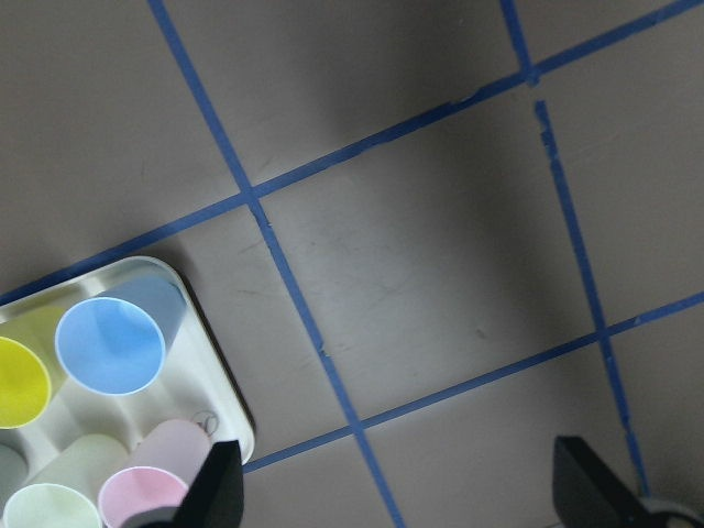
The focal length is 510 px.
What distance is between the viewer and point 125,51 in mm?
384

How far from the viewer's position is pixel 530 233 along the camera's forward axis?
1.427ft

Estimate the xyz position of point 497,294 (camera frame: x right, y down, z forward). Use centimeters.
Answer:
(12.6, 2.5, 45.1)

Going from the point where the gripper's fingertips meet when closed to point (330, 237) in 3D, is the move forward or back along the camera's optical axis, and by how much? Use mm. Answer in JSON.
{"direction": "forward", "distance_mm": 271}

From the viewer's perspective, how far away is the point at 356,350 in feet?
1.52

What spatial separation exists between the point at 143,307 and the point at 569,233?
0.35 m

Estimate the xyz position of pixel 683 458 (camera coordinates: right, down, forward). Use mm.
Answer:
(328, 192, 507)

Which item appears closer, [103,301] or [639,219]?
[103,301]

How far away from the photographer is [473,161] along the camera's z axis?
16.37 inches

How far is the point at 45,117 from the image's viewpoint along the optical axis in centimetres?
39.7

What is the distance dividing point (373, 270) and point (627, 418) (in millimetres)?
290

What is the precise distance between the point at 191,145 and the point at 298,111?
89mm

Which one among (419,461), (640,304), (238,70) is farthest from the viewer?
(419,461)

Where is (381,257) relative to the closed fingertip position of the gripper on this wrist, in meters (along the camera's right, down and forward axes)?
(0.010, -0.064, 0.278)

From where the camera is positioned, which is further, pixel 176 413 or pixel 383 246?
pixel 176 413

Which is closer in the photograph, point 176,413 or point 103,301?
point 103,301

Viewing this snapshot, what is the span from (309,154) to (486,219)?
6.19 inches

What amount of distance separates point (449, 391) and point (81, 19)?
430 millimetres

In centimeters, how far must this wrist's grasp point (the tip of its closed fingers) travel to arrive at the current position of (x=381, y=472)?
37.2

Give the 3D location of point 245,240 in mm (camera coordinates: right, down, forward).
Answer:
(-92, -22, 430)

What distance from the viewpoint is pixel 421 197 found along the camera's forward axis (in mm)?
423

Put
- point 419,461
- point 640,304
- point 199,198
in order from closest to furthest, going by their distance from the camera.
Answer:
point 199,198 < point 640,304 < point 419,461

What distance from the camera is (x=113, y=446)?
466 mm

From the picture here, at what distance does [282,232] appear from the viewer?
429 mm

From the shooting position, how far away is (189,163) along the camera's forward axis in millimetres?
410

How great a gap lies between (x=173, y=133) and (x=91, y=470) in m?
0.29

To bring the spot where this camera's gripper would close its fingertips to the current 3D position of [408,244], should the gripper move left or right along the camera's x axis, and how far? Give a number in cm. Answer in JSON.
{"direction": "right", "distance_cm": 3.3}
